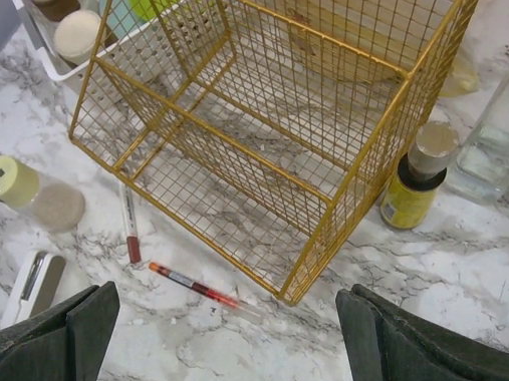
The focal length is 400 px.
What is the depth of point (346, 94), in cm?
45.1
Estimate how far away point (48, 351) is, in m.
0.098
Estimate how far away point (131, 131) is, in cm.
51.0
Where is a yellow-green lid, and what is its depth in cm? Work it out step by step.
Position in the image: (9, 181)
Endpoints: (0, 200), (19, 161)
Size in pixels = √((19 - 0)² + (200 - 161)²) = 43 px
Actual size ≈ 4.4 cm
Depth = focal length × actual size / size in pixels = 400 × 4.4 / 43 = 40.9 cm
